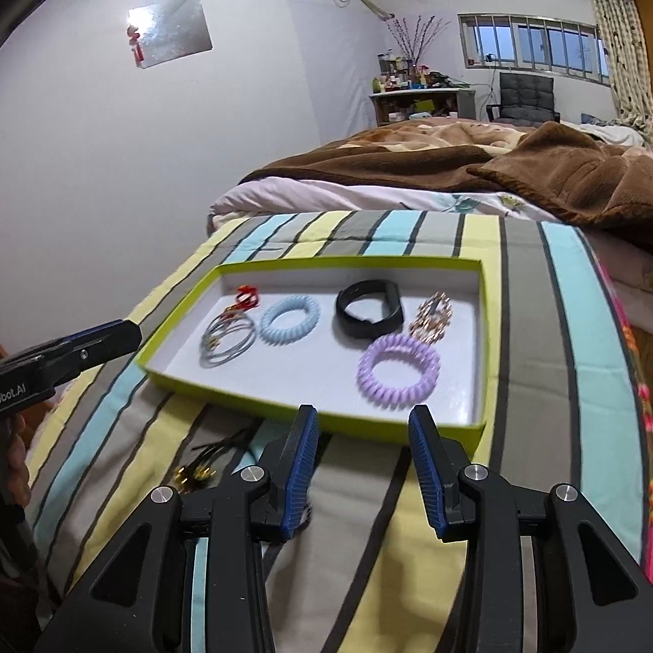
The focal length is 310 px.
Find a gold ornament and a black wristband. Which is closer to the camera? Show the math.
Gold ornament: at (434, 311), depth ≈ 23.4 cm
Black wristband: at (371, 307), depth ≈ 26.4 cm
Comparison: 23.4 < 26.4
Closer: gold ornament
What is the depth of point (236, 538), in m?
0.053
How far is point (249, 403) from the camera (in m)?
0.181
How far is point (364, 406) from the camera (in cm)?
19.6
